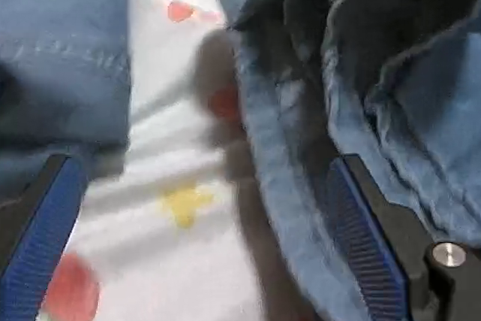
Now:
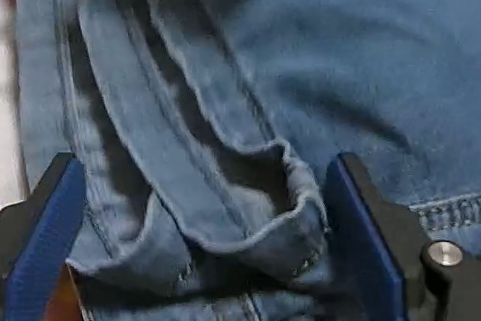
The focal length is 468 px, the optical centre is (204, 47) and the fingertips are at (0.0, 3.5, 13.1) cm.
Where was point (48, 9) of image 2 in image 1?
[277, 133]
